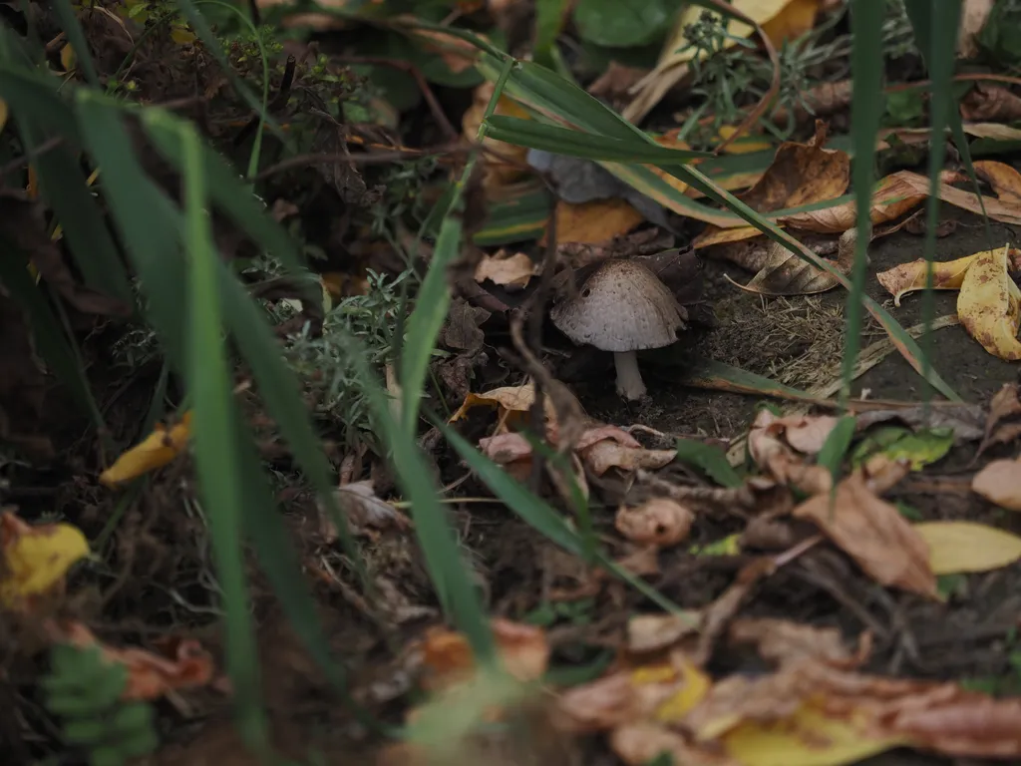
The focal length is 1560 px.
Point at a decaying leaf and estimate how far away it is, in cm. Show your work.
Position in the image: (146, 664)
Endpoints: (50, 637), (211, 678)
Span in the image = √((211 − 50)² + (678 − 637)²) = 166 px
Real span ≈ 4.9 cm
Depth = focal length × real span ÷ span in the image = 1560 × 4.9 ÷ 166 = 46.0 cm
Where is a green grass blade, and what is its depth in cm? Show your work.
Position in the image: (217, 451)
Endpoints: (186, 134), (253, 747)
Span in the image = √((253 − 186)² + (747 − 134)²) = 617 px
Real span ≈ 16.7 cm
Depth = focal length × real span ÷ span in the image = 1560 × 16.7 ÷ 617 = 42.2 cm
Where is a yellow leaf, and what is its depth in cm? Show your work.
Position in the image: (917, 275)
Endpoints: (879, 283), (979, 253)
Span in the image = √((979 − 879)² + (283 − 253)²) = 104 px
Real span ≈ 4.1 cm
Depth = focal length × real span ÷ span in the image = 1560 × 4.1 ÷ 104 = 61.5 cm
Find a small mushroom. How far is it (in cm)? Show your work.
Position in the image: (621, 317)
Endpoints: (584, 281), (660, 347)
Span in the image = √((660 − 584)² + (347 − 281)²) = 101 px
Real span ≈ 3.8 cm
Depth = focal length × real span ÷ span in the image = 1560 × 3.8 ÷ 101 = 58.7 cm
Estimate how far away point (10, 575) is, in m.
0.472
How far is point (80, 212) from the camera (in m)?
0.511
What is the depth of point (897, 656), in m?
0.464
